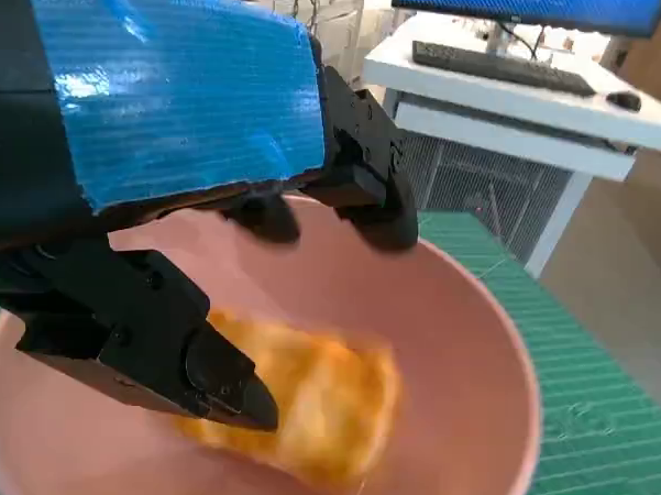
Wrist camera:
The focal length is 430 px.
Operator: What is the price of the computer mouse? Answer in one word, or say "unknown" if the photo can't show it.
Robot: Unknown
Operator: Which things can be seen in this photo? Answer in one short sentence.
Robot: A black robot gripper with blue tape, a pink bowl holding a blurry orange-yellow item, a green lined surface, and a white desk with a monitor, keyboard and mouse are in view.
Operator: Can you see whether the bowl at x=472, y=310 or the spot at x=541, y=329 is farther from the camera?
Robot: the spot at x=541, y=329
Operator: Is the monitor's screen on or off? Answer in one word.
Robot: On
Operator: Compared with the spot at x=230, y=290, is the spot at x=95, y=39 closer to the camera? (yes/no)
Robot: yes
